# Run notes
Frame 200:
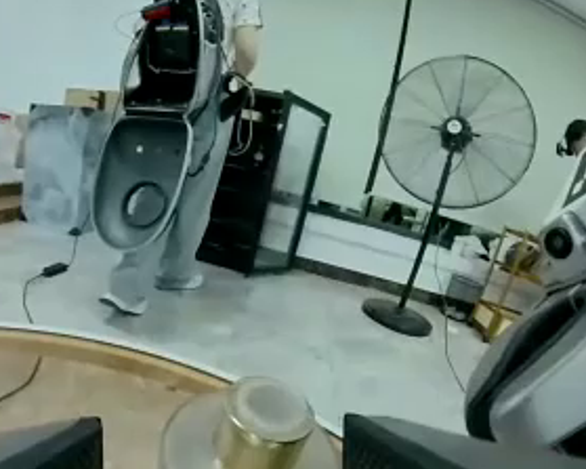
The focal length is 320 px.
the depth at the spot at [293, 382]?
1.0 m
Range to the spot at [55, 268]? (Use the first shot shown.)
1.2 m
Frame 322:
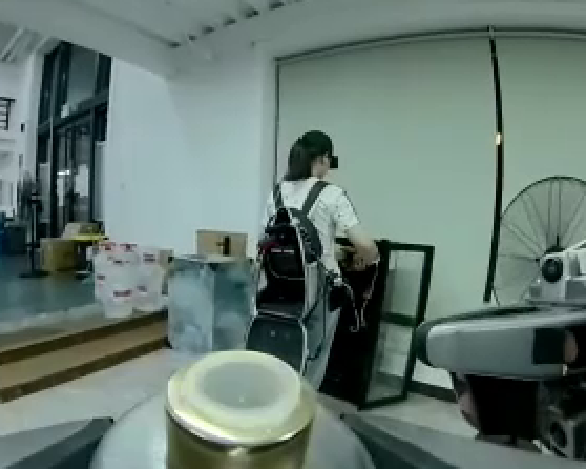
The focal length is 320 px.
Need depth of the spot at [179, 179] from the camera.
3.1 m
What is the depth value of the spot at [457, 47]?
2.2 m
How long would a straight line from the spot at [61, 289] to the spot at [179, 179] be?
1.8 m
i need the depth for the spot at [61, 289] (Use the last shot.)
2.9 m
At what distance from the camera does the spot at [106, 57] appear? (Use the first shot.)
2.1 m
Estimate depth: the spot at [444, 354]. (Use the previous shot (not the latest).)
1.5 m
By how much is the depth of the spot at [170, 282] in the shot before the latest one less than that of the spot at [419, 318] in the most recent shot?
0.6 m
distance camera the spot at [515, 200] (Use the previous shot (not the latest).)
2.4 m
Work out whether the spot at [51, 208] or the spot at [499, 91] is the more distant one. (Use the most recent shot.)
The spot at [51, 208]
